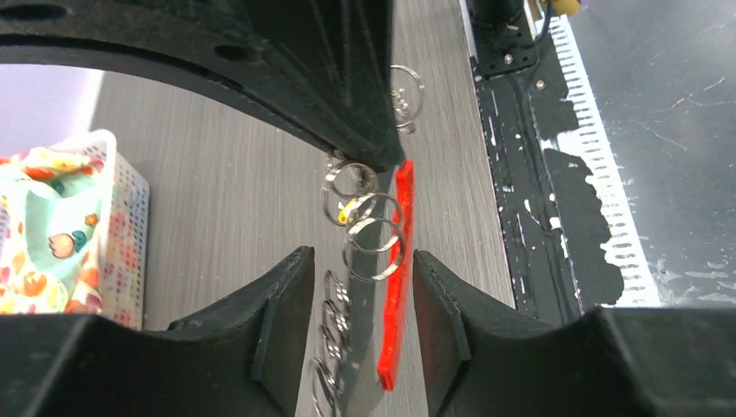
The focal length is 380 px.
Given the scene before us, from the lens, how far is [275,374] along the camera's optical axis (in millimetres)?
88

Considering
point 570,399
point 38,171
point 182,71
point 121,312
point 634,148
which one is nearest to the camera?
point 570,399

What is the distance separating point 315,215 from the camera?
1.640 ft

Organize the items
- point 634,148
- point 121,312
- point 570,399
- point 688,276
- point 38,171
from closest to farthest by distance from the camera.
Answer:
point 570,399 → point 688,276 → point 634,148 → point 121,312 → point 38,171

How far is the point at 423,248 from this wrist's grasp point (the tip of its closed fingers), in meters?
0.300

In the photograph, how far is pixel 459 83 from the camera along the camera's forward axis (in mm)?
501

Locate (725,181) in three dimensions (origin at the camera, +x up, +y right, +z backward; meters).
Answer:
(0.030, 0.355, -0.369)

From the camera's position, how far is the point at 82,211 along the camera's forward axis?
1.558 ft

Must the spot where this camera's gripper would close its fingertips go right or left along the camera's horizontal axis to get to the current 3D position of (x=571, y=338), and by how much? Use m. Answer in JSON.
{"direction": "right", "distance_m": 0.024}

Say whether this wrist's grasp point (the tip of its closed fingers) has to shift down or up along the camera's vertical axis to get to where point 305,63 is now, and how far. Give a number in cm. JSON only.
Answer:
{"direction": "up", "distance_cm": 5.4}

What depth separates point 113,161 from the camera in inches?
19.82

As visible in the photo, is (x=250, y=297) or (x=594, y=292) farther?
(x=594, y=292)

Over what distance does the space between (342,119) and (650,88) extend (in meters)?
0.468

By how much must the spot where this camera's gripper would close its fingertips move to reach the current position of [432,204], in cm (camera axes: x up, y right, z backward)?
(2.6, 8.1, -30.6)

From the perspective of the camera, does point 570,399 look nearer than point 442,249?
Yes

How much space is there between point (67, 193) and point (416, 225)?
0.504 metres

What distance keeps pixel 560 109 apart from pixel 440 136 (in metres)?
0.143

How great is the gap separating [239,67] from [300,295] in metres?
0.070

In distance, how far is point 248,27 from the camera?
0.231ft

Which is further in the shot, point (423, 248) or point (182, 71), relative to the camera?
point (423, 248)

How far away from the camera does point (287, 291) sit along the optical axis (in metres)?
0.100

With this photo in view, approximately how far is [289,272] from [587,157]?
0.413m

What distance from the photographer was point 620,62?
44.2cm

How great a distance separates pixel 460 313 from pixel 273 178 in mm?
490

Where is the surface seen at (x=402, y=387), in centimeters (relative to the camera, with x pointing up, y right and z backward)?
(-18.6, 3.7, -39.5)

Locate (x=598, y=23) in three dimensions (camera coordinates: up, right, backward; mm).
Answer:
(237, 291, -468)

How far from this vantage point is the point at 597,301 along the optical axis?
366 mm
